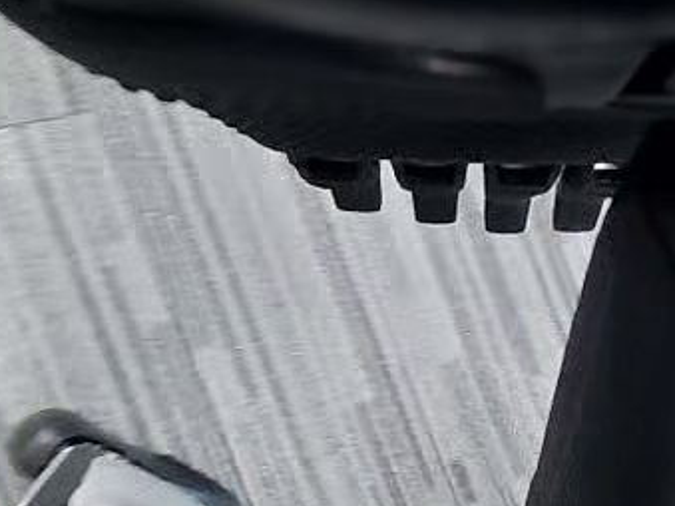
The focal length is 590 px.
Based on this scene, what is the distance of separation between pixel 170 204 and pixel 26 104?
134 millimetres

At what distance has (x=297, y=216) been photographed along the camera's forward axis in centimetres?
61.1

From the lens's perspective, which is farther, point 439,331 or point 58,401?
point 439,331

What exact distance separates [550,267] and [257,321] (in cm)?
32.6

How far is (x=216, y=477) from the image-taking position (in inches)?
21.65

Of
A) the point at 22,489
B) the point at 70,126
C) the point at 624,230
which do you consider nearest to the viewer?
the point at 624,230

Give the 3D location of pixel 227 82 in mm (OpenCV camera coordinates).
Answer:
(-9, -15, 58)

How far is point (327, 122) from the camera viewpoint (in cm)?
6.6

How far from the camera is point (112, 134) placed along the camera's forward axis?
1.951 feet

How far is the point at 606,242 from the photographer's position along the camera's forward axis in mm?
56

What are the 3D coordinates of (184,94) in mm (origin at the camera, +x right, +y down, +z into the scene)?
(-15, -16, 67)

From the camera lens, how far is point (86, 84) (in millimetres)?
599

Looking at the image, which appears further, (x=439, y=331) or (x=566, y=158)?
(x=439, y=331)

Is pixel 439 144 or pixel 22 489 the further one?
pixel 22 489

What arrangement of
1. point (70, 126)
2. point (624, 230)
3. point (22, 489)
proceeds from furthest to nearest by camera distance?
point (70, 126), point (22, 489), point (624, 230)

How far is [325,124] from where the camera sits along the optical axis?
67 millimetres

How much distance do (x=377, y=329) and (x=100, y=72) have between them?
546mm

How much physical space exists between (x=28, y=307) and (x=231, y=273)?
0.511ft

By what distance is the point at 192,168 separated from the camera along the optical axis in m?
0.601

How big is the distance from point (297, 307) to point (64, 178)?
0.219 metres

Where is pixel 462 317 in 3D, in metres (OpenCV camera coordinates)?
(0.132, 0.068, 0.621)

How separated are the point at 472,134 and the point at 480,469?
1.940 feet

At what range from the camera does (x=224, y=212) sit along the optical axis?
0.598 m
